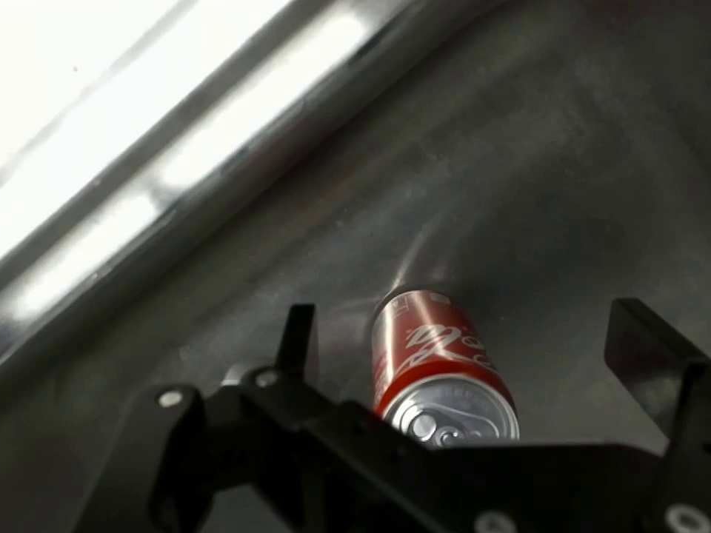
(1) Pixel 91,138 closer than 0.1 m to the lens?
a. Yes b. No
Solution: b
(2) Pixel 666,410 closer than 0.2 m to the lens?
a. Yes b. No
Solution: a
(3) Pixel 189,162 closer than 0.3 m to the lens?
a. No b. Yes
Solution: b
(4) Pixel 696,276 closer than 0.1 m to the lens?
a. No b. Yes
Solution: a
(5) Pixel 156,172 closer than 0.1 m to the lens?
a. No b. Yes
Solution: a
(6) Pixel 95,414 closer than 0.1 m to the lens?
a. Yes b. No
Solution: b
